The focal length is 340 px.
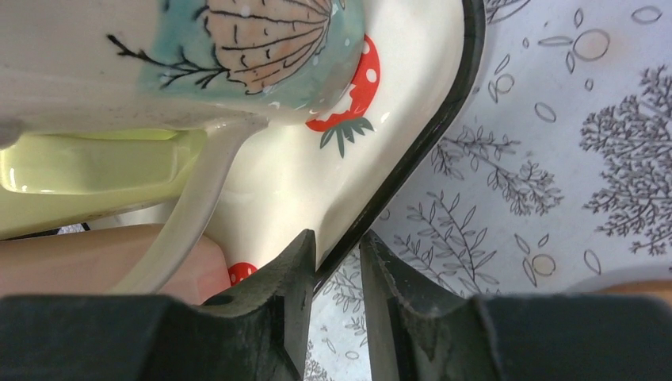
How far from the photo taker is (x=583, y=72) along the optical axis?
0.11 metres

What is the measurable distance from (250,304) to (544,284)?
103 mm

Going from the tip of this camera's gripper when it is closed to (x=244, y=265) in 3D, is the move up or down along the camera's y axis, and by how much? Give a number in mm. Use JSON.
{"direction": "down", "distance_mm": 21}

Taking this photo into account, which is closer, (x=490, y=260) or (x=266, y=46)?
(x=266, y=46)

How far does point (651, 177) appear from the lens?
0.332ft

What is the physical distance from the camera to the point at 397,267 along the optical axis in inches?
3.87

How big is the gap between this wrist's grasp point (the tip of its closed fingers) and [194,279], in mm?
75

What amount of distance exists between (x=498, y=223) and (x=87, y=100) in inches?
5.04

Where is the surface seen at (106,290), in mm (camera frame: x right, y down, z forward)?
(-88, 36, 128)

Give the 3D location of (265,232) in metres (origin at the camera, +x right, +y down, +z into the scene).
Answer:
(-0.039, 0.020, 0.180)

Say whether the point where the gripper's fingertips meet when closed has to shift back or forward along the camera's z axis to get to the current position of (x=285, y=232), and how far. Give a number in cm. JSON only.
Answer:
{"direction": "forward", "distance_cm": 2.4}

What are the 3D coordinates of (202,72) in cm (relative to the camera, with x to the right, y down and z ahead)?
(-3.5, -3.1, 8.7)

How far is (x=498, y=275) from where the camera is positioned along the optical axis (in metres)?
0.13

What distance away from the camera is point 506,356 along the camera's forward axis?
0.03 meters

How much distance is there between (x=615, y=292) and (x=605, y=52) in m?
0.07

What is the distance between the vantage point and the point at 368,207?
147 mm

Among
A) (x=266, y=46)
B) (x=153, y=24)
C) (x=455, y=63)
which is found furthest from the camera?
(x=455, y=63)

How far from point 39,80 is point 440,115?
116 millimetres

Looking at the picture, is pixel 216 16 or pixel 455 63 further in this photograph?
pixel 455 63

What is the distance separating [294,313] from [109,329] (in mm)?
58

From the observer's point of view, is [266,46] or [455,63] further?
[455,63]

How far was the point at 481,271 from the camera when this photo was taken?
130 millimetres

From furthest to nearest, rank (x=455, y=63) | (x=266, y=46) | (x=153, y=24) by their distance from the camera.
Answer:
(x=455, y=63)
(x=266, y=46)
(x=153, y=24)

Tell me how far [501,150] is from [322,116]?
7.5 cm

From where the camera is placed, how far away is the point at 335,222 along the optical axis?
157 mm

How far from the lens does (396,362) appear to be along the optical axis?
58 mm

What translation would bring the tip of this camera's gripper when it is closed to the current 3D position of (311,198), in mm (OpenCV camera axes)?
(-12, -17, 13)
